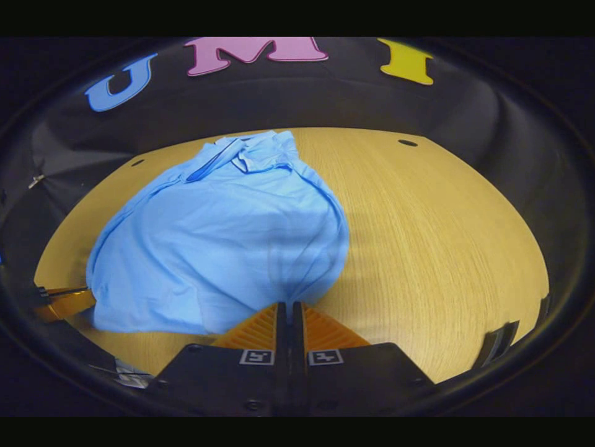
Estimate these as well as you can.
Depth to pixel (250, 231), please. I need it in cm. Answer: 20.8 cm
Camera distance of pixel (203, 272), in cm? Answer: 16.7 cm
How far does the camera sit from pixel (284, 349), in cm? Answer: 7.3 cm
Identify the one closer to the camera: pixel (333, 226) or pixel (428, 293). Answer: Pixel (428, 293)
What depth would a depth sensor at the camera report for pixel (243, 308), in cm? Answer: 14.7 cm
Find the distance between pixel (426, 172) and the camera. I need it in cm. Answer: 31.3 cm
